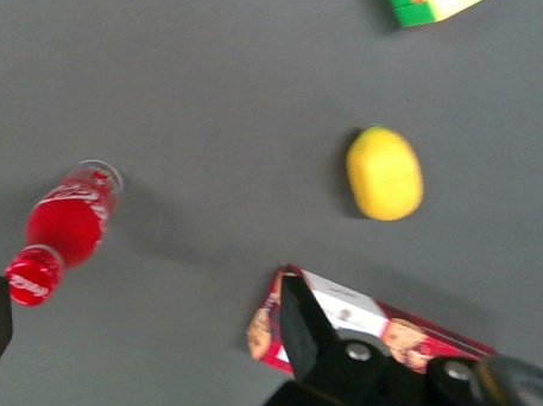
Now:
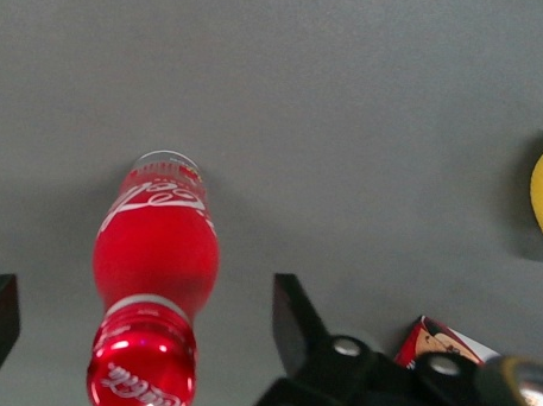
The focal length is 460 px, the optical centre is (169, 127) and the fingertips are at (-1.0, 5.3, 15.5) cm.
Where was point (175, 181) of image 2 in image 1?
[82, 182]
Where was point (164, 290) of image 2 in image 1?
[52, 243]
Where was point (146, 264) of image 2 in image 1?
[45, 231]
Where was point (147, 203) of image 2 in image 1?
[54, 198]
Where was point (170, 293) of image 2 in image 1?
[55, 245]
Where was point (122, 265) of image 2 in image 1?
[33, 231]
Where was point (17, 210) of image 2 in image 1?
out of view
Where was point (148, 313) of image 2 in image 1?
[37, 253]
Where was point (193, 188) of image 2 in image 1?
[96, 185]
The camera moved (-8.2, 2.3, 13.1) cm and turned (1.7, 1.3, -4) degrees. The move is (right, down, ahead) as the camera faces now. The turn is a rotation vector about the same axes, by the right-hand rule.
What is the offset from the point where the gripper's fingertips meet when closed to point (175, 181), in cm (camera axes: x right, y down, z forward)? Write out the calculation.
Same point in image 1: (82, 182)
Lens distortion: small
Without the rotation = (82, 182) rotated by (-1.7, -1.3, 4) degrees = (67, 190)
Shift in x = 67 − 175 = -108 px
Pixels from centre = 67 − 169 = -102 px
Depth = (focal length × move right − pixels from centre × move ahead) ÷ shift = (460 × (-8.2) − (-102) × 13.1) ÷ (-108) = (-3772 − (-1336.2)) ÷ (-108) = -2435.8 ÷ (-108) = 22.6 cm
Right of the camera = (x − centre x) × depth ÷ focal length = (175 − 169) × 22.6 ÷ 460 = 0.3 cm
Down from the camera = (y − centre y) × depth ÷ focal length = (181 − 127) × 22.6 ÷ 460 = 2.7 cm
Offset = (right, down, depth) − fingertips = (0.3, 2.7, 22.6) − (-1.0, 5.3, 15.5) = (1.3, -2.6, 7.1) cm
Would the fingertips close on that exact spot? no
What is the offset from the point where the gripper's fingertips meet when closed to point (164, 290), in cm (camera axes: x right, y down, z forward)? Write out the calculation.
Same point in image 1: (52, 243)
Lens distortion: small
Without the rotation = (52, 243) rotated by (-1.7, -1.3, 4) degrees = (31, 249)
Shift in x = 31 − 164 = -133 px
Pixels from centre = 31 − 169 = -138 px
Depth = (focal length × move right − pixels from centre × move ahead) ÷ shift = (460 × (-8.2) − (-138) × 13.1) ÷ (-133) = (-3772 − (-1807.8)) ÷ (-133) = -1964.2 ÷ (-133) = 14.8 cm
Right of the camera = (x − centre x) × depth ÷ focal length = (164 − 169) × 14.8 ÷ 460 = -0.2 cm
Down from the camera = (y − centre y) × depth ÷ focal length = (290 − 127) × 14.8 ÷ 460 = 5.2 cm
Offset = (right, down, depth) − fingertips = (-0.2, 5.2, 14.8) − (-1.0, 5.3, 15.5) = (0.8, -0.1, -0.7) cm
Would the fingertips close on that exact spot? yes
